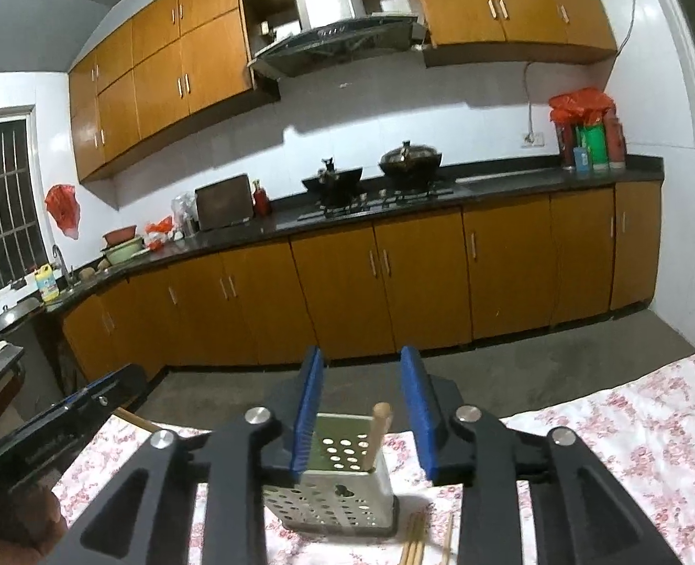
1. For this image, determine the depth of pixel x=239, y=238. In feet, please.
4.8 feet
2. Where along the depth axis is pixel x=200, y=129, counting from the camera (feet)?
5.9 feet
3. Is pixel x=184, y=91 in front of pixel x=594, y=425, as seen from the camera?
No
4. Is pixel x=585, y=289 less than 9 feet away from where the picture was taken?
Yes
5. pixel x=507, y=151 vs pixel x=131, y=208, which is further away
Pixel x=131, y=208
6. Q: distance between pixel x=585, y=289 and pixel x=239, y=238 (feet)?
5.6 feet
